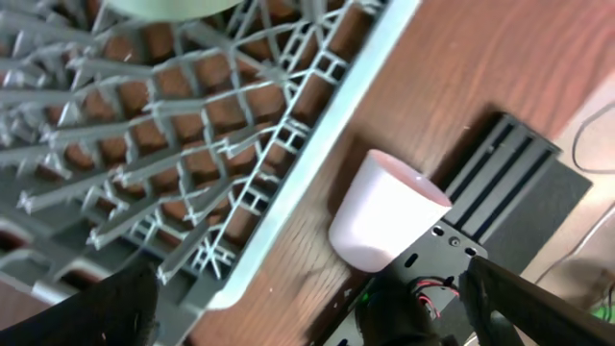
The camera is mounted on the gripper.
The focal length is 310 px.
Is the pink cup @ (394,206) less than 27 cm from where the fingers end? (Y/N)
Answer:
Y
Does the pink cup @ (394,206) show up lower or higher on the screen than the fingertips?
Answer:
higher
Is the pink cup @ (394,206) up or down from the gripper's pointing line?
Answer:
down
